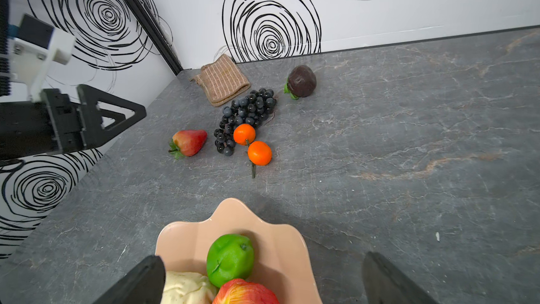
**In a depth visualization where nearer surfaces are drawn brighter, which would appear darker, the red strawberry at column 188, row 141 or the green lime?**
the red strawberry

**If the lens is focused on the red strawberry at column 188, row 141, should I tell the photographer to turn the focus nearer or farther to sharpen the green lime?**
nearer

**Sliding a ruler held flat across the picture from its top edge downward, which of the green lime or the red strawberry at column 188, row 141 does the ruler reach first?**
the red strawberry

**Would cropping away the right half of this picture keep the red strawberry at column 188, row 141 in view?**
yes

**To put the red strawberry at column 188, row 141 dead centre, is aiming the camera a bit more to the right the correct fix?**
no

